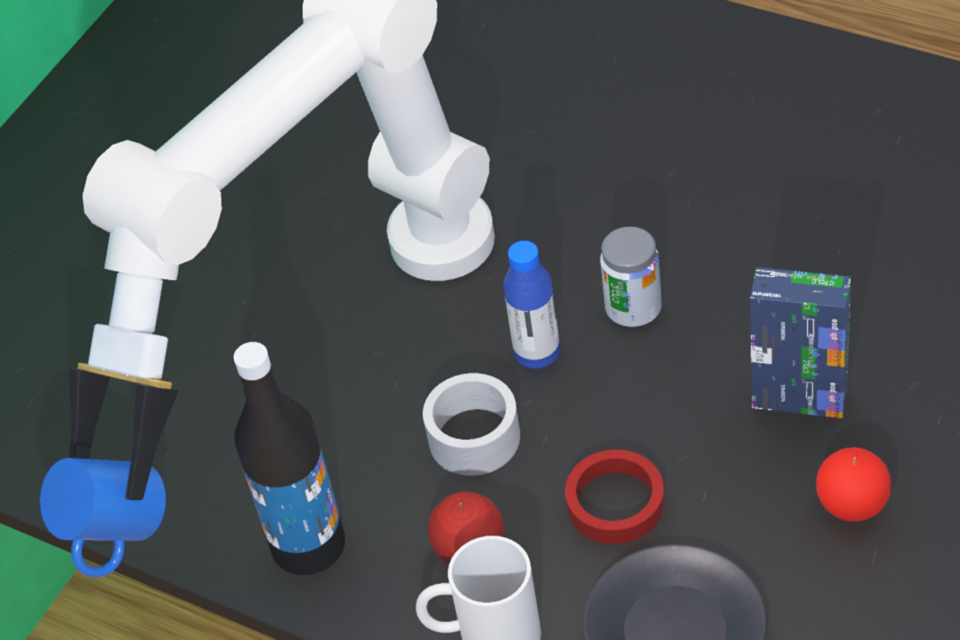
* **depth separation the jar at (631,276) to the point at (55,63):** 0.44 metres.
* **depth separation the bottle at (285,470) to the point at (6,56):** 0.57 metres.
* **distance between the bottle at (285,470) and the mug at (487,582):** 0.23 metres.
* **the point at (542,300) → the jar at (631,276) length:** 0.10 metres.
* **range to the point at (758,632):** 1.97 metres.
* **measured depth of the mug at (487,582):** 2.02 metres.
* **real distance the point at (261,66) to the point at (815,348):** 0.61 metres.
